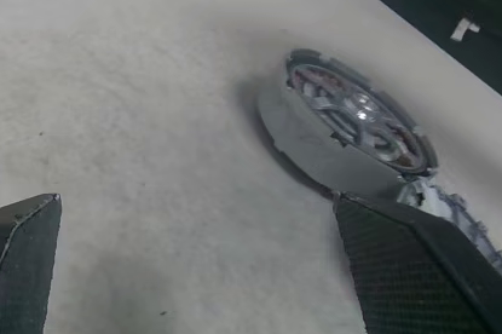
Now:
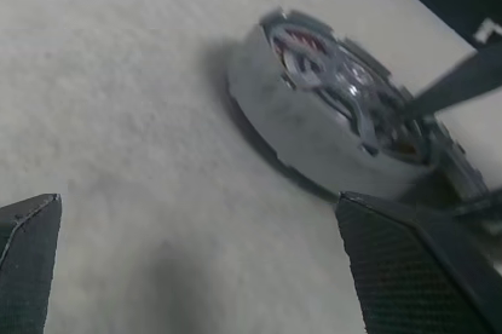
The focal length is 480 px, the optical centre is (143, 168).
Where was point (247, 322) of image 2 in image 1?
out of view
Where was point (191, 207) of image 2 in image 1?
[187, 270]
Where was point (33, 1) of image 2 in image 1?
[20, 76]
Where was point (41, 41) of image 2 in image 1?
[32, 118]
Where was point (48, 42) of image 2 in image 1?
[39, 118]
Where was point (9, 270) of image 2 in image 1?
on the gripper
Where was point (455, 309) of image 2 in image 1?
on the gripper
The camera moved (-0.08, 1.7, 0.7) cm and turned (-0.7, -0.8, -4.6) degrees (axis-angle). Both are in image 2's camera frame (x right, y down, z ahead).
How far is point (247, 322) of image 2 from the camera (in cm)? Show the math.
Same point in image 1: out of view, so can't triangulate
Estimated depth ≈ 10.4 cm
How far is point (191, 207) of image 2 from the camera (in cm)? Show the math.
Same point in image 1: (187, 270)
Lens distortion: small
Corrected for the turn = (187, 270) rotated by (0.7, 0.8, 4.6) degrees = (186, 267)
Shift in y = 267 - 207 = 60 px
Pixels from centre = 267 - 168 = 99 px
Depth = (focal length * move down - pixels from centre * move ahead) / shift = (480 * 1.7 - 99 * 0.7) / 60 = (816 - 69.3) / 60 = 746.7 / 60 = 12.4 cm
